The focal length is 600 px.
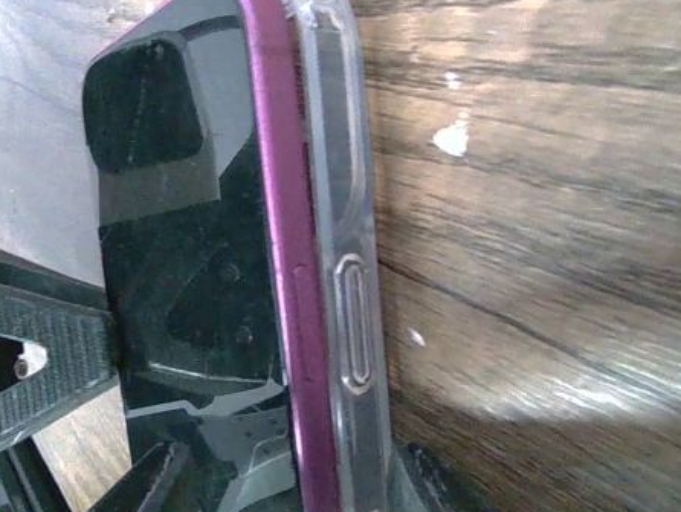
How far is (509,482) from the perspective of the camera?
0.277ft

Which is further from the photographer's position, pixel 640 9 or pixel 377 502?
pixel 377 502

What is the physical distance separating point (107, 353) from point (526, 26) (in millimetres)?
105

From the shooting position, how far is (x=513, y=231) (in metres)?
0.080

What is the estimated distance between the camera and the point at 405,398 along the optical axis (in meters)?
0.097

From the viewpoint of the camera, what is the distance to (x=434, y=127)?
87 millimetres

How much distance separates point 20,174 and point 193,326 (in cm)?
20.0

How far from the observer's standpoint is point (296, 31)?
0.086 m

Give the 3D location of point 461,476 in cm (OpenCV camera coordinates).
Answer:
(1.8, 3.3, 9.1)

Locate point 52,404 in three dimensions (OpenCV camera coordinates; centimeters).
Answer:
(-6.4, 3.3, 12.7)

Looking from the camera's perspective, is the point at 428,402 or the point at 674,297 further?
the point at 428,402

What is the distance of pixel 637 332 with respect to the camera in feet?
0.229

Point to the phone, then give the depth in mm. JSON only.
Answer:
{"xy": [194, 248], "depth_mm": 102}

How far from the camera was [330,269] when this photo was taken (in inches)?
3.47

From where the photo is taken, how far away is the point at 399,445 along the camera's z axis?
9.4 cm

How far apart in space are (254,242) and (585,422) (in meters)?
0.050
